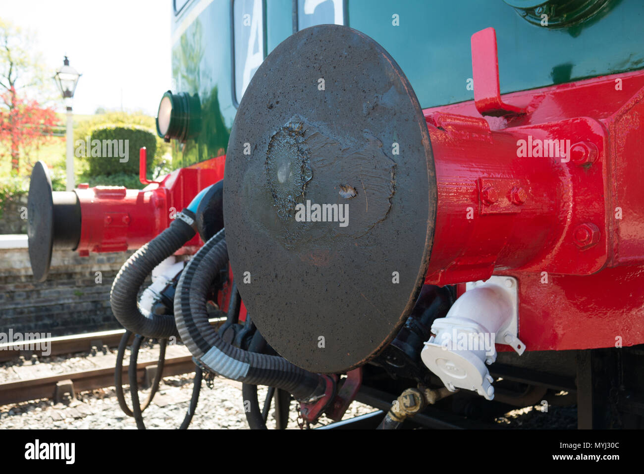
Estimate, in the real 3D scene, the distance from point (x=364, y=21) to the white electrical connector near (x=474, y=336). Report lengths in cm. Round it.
77 centimeters
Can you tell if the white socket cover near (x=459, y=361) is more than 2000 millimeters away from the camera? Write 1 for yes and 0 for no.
0
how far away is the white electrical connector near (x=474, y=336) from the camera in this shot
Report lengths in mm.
1195 millimeters
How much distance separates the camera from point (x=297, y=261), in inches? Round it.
47 inches
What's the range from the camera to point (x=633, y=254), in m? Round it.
1.15 meters
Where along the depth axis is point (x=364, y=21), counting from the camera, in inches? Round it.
64 inches
